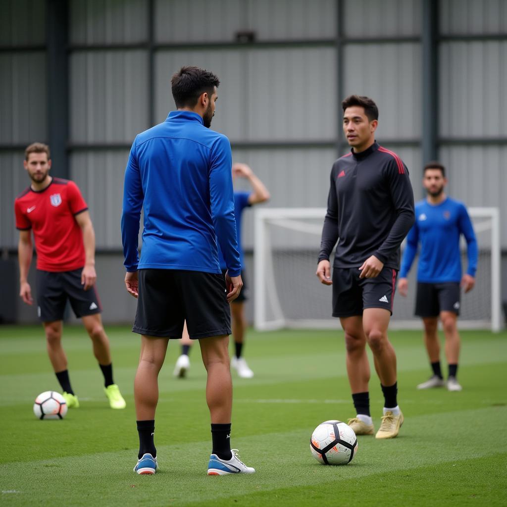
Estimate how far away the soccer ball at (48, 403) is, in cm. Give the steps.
Opposite edges: (33, 406), (67, 406)
Real span: about 26.6 cm
Span in pixels = 67 - 33 = 34 px
Focal length: about 1880 px
Depth = focal length * real span / span in pixels = 1880 * 26.6 / 34 = 1470.8 cm
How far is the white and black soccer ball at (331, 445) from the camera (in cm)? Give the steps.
Opposite edges: (309, 443), (358, 443)
Real span: about 27.0 cm
Span in pixels = 358 - 309 = 49 px
Depth = focal length * real span / span in pixels = 1880 * 27.0 / 49 = 1035.9 cm
